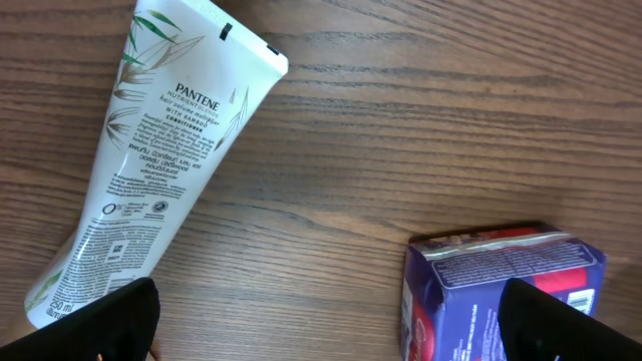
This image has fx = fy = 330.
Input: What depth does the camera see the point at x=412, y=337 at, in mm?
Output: about 235 millimetres
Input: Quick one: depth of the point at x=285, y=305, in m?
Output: about 0.245 metres
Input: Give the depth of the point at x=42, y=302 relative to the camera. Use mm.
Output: about 162 millimetres
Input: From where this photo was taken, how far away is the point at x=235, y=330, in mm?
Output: about 247 millimetres
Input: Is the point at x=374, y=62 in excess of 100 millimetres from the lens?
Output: yes
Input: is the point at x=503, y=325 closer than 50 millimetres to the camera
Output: no
